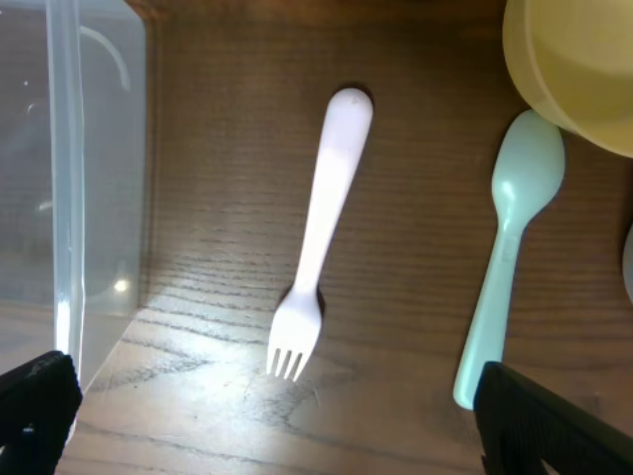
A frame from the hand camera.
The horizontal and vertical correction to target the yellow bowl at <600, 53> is 6.0 inches to the right and 2.6 inches up.
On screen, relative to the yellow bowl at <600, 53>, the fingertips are lower.
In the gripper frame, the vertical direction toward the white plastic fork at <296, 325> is down.
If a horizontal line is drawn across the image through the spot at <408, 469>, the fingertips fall above it.
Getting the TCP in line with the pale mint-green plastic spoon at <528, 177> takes 4.8 inches to the right and 0.5 inches up.
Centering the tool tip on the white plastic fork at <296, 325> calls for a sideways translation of 0.5 inches to the right.
